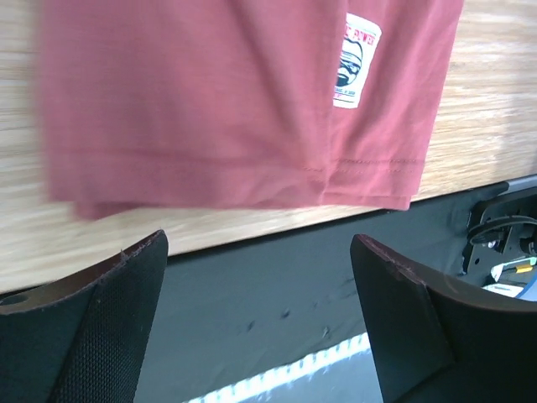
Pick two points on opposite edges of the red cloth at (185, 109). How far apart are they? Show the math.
Real size ~ 21.8 cm
Edge pixels: (39, 109), (436, 109)
Size in pixels = 436 - 39 = 397 px
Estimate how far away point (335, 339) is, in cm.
25.6
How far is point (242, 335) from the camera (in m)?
0.214
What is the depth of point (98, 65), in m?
0.133
